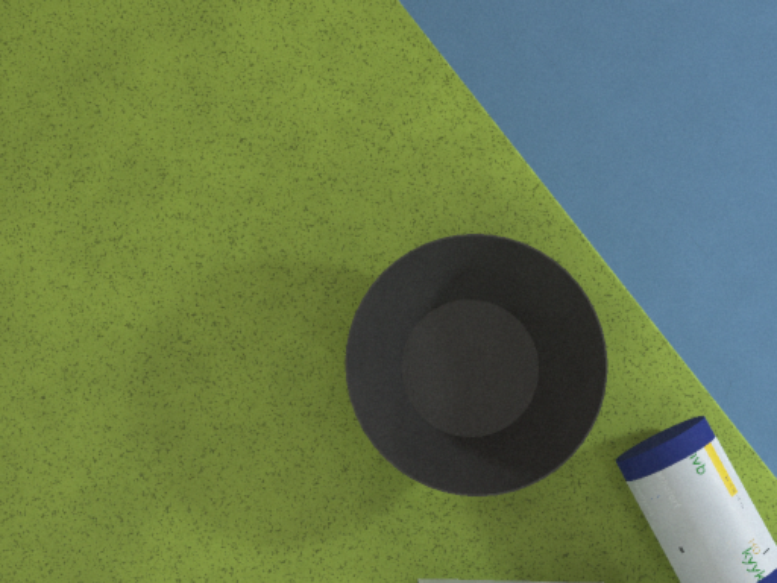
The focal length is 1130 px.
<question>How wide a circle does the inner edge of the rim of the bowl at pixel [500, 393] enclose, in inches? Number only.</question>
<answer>6.7</answer>
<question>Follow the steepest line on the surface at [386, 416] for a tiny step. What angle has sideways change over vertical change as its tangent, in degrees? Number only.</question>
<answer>35</answer>
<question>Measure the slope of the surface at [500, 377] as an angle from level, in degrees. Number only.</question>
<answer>0</answer>
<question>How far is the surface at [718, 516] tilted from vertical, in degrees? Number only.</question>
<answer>86</answer>
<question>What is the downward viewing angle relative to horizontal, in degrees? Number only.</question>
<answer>83</answer>
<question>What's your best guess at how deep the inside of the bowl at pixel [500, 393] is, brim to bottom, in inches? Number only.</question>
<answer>2.1</answer>
